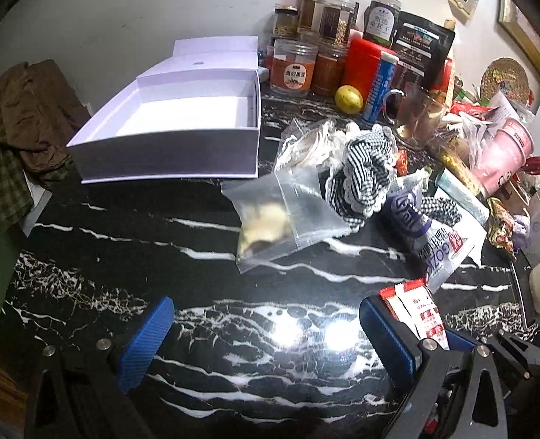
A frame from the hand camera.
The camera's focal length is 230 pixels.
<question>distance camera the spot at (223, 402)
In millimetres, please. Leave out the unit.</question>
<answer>108</answer>
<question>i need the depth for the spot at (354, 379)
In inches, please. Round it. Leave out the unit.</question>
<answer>5</answer>
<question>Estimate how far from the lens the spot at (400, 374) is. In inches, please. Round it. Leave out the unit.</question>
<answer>2</answer>
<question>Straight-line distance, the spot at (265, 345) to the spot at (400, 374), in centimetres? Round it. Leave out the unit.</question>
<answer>10</answer>
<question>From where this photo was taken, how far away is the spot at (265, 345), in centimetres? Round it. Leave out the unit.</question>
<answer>14</answer>
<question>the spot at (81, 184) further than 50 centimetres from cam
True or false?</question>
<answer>False.</answer>
